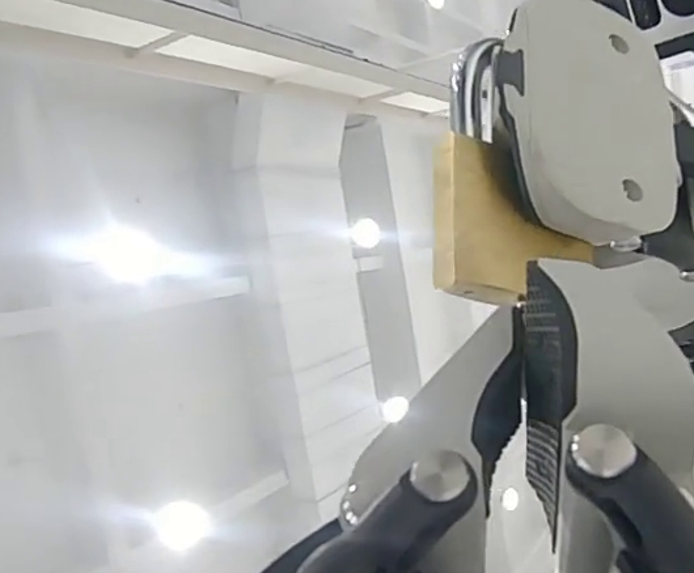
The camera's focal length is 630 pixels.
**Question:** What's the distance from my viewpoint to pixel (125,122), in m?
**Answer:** 3.69 meters

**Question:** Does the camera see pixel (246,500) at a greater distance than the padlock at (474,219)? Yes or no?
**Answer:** yes

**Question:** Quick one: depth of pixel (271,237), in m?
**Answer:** 4.09 meters

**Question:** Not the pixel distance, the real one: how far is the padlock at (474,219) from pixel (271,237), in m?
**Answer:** 3.98 meters

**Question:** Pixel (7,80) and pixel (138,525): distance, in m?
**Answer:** 2.24 meters

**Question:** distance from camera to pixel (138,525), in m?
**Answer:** 3.41 meters

